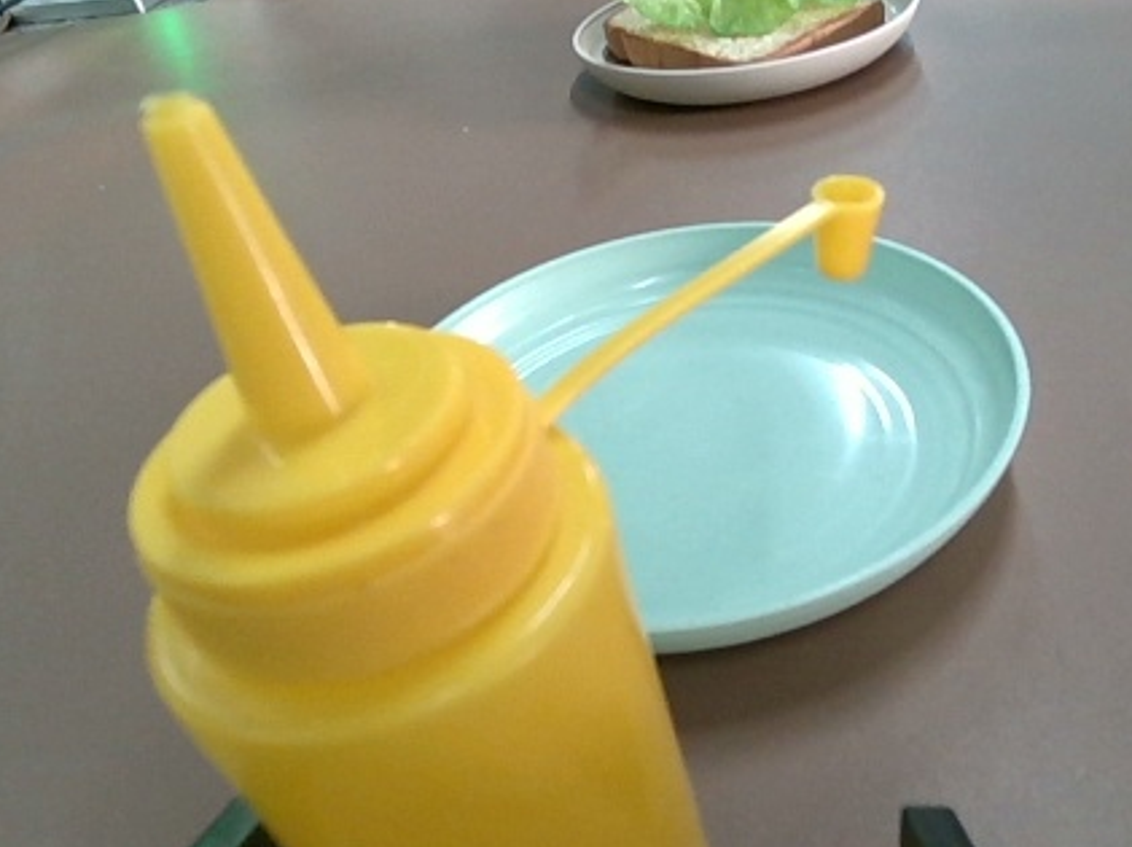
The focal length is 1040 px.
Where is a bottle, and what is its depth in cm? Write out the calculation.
Location: (401, 646)
Edges: (153, 679), (616, 547)
Size in the image = √((616 − 153)² + (679 − 547)²) = 481 px
Real size ≈ 4.3 cm
Distance from the camera = focal length × real size ÷ size in the image = 1040 × 4.3 ÷ 481 = 9.3 cm
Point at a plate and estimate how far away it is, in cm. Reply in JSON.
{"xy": [794, 445], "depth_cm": 31.3}
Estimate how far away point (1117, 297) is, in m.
0.358
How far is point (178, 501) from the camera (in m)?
0.087
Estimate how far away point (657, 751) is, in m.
0.117
